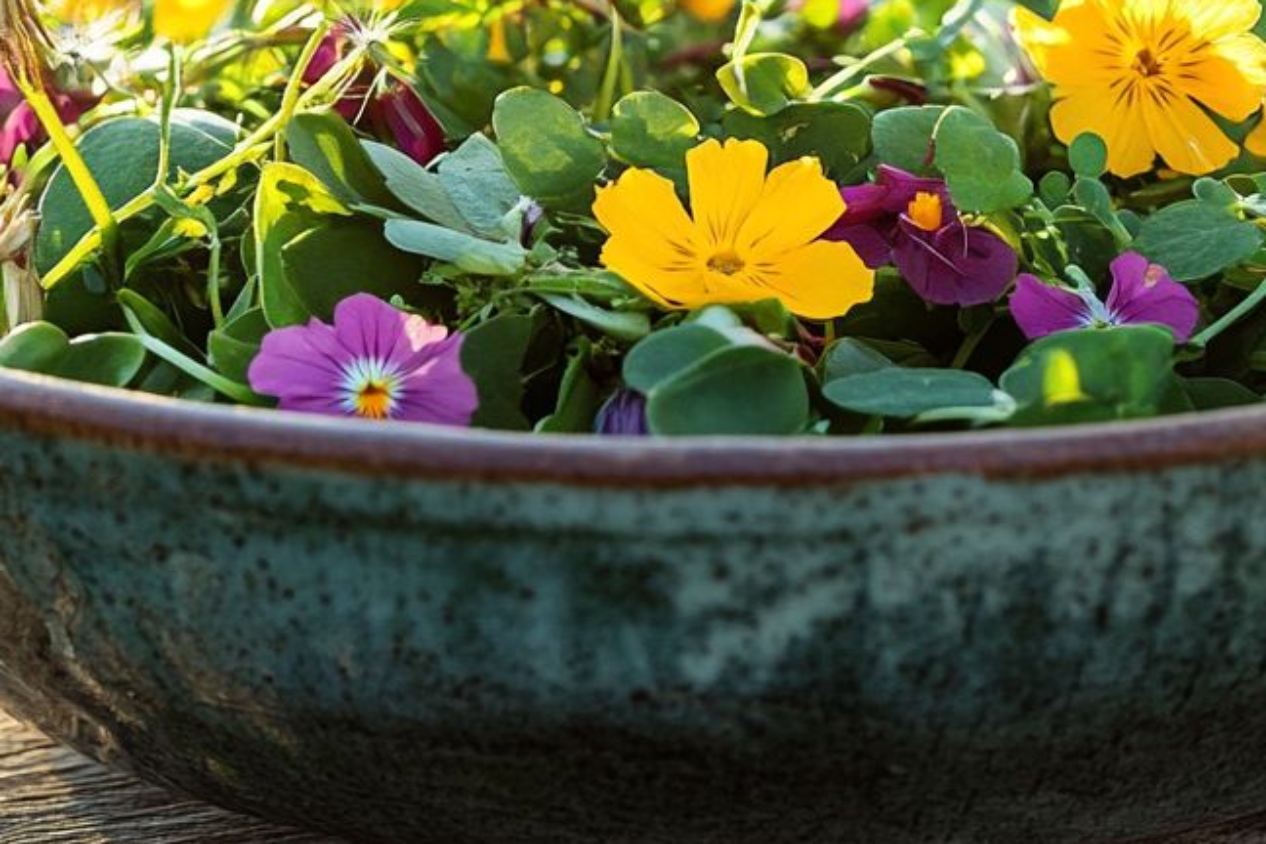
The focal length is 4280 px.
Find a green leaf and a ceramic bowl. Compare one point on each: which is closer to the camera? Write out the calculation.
Green leaf: pixel (126, 170), depth ~ 52.5 cm
Ceramic bowl: pixel (760, 548), depth ~ 44.2 cm
Comparison: 44.2 < 52.5
Answer: ceramic bowl
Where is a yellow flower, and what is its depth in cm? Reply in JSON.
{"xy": [731, 235], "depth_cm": 49.6}
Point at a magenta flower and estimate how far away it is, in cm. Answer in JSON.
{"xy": [366, 368], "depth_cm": 48.5}
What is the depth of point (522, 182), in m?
0.515
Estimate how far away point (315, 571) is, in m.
0.453
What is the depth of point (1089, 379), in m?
0.477
